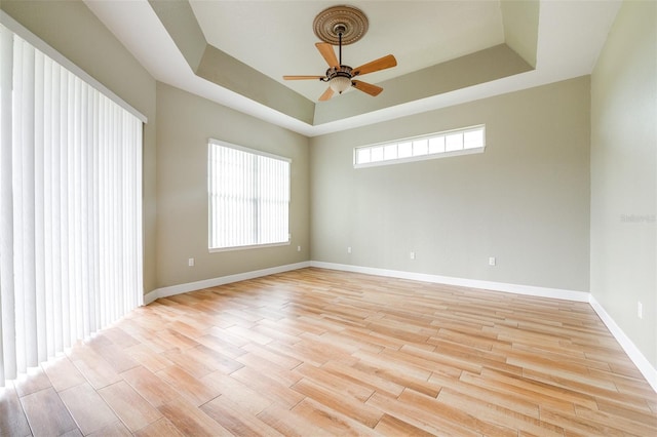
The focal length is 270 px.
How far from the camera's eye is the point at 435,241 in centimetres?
464

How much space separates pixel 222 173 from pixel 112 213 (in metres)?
1.90

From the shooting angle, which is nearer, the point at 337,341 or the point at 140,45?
the point at 337,341

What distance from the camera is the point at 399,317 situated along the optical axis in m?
3.01

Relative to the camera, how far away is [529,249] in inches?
154

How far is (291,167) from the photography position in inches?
229

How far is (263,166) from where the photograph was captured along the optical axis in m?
5.23

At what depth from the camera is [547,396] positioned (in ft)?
5.39

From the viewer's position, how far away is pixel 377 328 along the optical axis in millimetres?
2703

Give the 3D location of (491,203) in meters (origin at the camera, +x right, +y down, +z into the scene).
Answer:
(2.50, -0.23, 4.19)

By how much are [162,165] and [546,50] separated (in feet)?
16.2

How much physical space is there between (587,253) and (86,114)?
5.81 metres

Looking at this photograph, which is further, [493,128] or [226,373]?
[493,128]

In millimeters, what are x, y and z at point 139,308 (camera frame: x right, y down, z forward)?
(-2269, 1076, 3264)

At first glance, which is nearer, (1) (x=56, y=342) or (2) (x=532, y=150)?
(1) (x=56, y=342)

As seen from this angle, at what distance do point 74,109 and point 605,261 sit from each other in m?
5.30

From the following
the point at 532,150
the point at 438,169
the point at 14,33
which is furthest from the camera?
the point at 438,169

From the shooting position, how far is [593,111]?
3.38 metres

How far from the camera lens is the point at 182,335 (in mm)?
2516

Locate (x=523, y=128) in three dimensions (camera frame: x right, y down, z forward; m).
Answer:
(2.82, -1.30, 3.95)

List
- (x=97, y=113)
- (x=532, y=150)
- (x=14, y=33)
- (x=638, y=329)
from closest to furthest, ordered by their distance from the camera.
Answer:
(x=14, y=33)
(x=638, y=329)
(x=97, y=113)
(x=532, y=150)

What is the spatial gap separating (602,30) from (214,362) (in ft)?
15.5

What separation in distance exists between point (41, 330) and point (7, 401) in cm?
47
